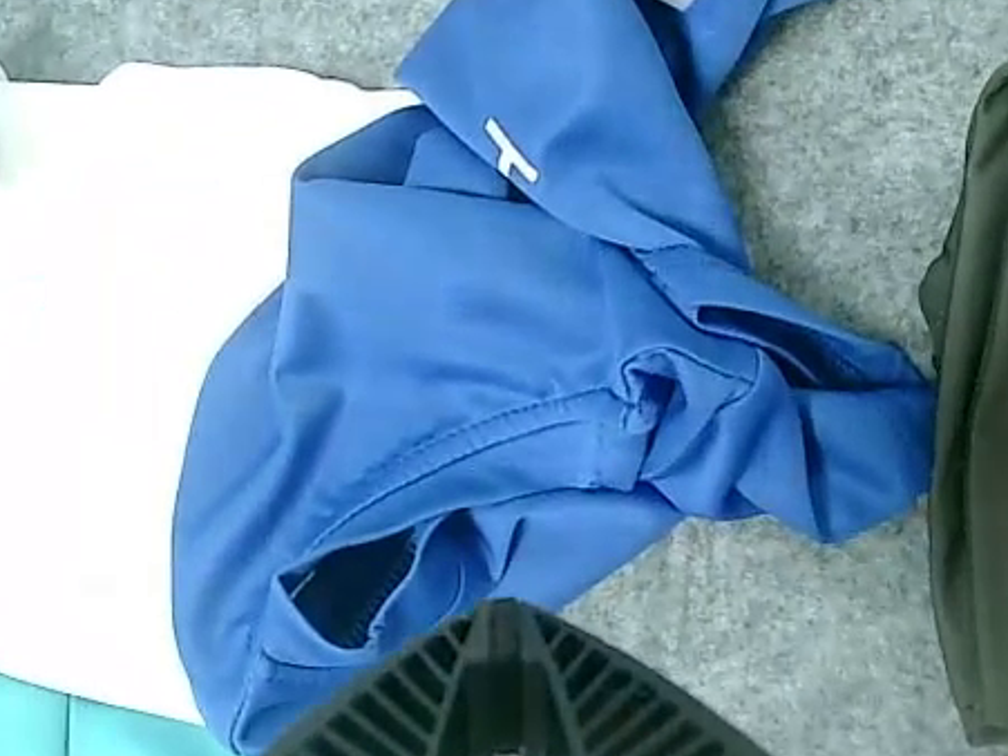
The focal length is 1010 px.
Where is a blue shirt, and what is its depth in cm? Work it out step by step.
Pixel: (519, 358)
Edge pixels: (427, 31), (622, 563)
Span in the image = √((622 - 427)² + (563 - 31)²) = 567 px
Physical span ≈ 14.8 cm
Depth = focal length · physical span / span in the image = 1010 · 14.8 / 567 = 26.4 cm
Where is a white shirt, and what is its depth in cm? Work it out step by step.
Pixel: (72, 240)
Edge pixels: (28, 681), (142, 65)
Span in the image = √((142 - 28)² + (681 - 65)²) = 626 px
Physical span ≈ 18.5 cm
Depth = focal length · physical span / span in the image = 1010 · 18.5 / 626 = 29.8 cm
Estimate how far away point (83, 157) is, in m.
0.30
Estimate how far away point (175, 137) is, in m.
0.30
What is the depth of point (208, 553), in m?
0.26
